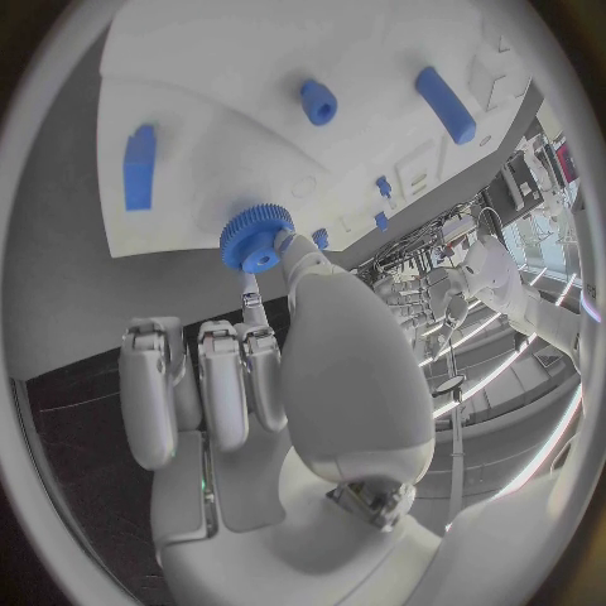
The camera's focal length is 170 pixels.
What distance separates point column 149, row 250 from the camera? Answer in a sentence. I'd estimate 107 mm.
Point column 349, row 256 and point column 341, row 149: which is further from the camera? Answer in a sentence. Point column 349, row 256 sits farther back.
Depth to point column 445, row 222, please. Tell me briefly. Looks like 506 mm.
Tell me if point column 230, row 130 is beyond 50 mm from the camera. yep
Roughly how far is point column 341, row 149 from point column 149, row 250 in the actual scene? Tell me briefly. Best guess: 160 mm.
